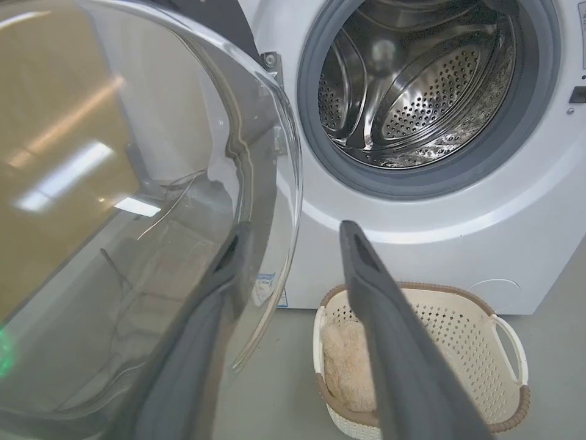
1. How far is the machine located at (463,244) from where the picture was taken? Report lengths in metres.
0.511
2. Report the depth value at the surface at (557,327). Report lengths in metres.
0.617
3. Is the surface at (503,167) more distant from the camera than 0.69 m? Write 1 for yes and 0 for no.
0
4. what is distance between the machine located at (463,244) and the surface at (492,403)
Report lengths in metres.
0.248
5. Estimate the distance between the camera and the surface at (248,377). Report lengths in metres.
0.605
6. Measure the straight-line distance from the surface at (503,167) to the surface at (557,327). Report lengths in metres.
0.442
